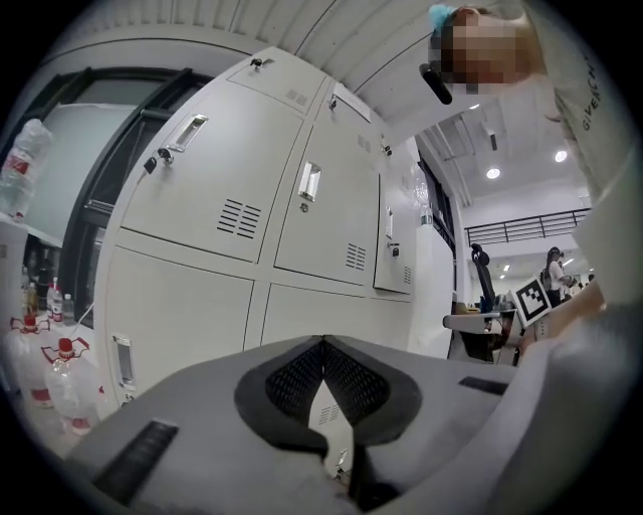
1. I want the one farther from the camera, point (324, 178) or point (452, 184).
point (452, 184)
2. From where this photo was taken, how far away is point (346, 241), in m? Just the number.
0.387
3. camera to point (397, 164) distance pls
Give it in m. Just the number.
0.630
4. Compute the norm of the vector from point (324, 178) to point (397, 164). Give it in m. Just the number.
0.514
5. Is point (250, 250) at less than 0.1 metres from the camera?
nope
